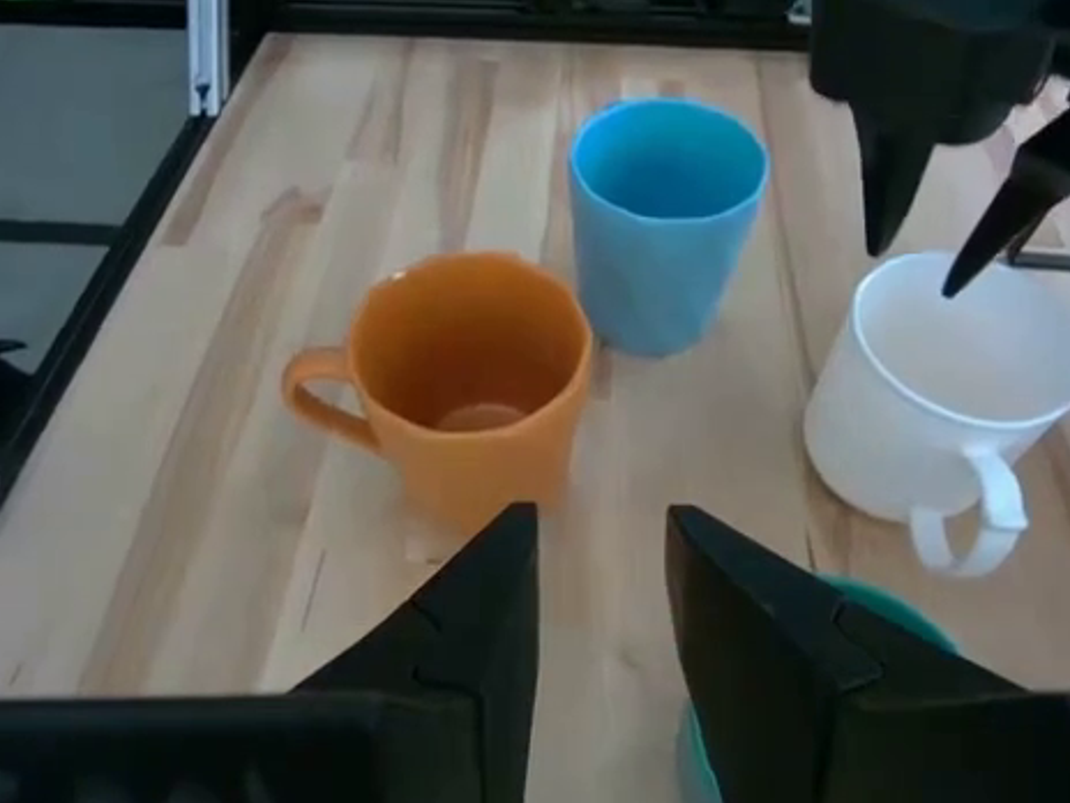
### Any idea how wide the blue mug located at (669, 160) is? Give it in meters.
0.076

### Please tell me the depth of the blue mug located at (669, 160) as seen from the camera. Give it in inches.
14.3

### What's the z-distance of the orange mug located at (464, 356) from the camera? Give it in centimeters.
31.4

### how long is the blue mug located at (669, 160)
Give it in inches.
4.8

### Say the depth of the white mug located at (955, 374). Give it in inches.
12.3

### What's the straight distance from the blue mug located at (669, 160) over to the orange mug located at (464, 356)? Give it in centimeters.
14.5

